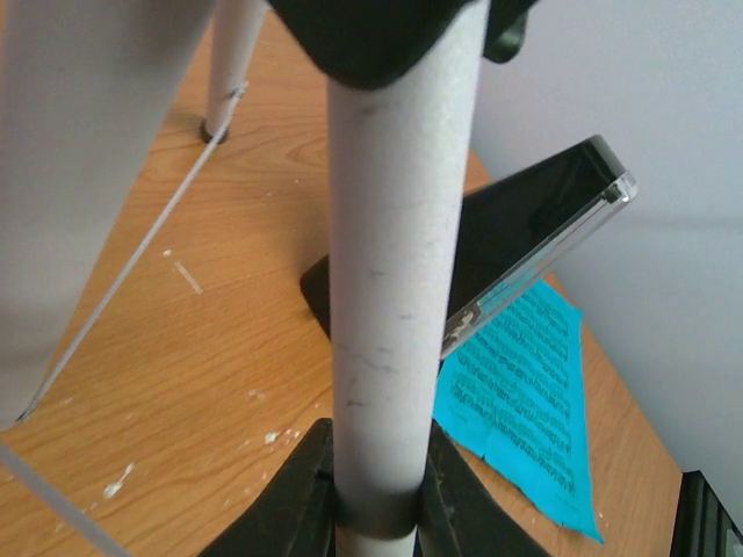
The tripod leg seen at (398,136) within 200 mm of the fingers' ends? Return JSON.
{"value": true}

